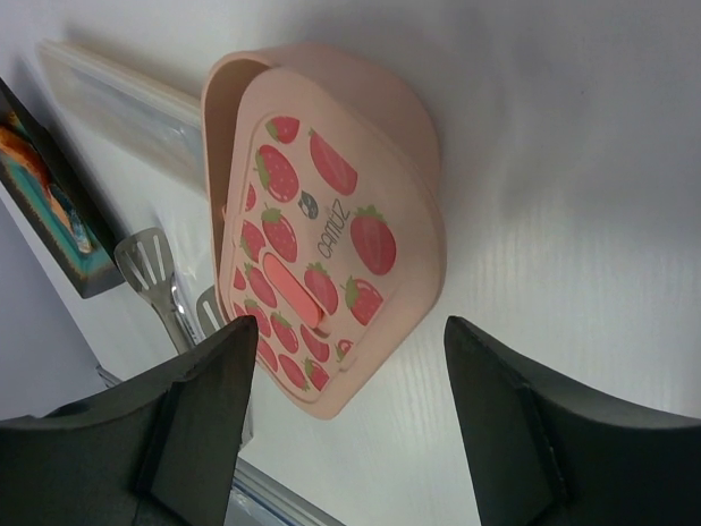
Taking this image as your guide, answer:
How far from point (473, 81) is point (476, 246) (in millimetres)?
67

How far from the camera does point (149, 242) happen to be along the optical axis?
368 mm

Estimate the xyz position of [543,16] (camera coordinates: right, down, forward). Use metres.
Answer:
(0.059, -0.076, 0.135)

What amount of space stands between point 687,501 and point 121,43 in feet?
1.104

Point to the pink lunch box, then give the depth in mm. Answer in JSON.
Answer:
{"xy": [328, 87], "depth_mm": 133}

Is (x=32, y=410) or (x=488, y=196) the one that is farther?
(x=32, y=410)

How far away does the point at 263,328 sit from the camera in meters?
0.240

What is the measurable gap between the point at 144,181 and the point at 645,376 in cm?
35.1

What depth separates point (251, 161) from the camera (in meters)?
0.172

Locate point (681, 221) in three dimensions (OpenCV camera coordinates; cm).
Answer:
(10.4, -1.3, 13.8)

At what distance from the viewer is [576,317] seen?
17.6cm

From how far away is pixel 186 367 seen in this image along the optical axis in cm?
9.8

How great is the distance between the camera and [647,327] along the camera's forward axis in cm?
16.0

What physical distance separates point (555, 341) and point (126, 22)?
29.6 cm

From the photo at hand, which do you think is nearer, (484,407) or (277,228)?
(484,407)

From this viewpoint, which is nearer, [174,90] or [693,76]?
[693,76]

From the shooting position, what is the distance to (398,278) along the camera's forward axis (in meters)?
0.142

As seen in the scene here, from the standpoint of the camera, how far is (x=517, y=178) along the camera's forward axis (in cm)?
16.4
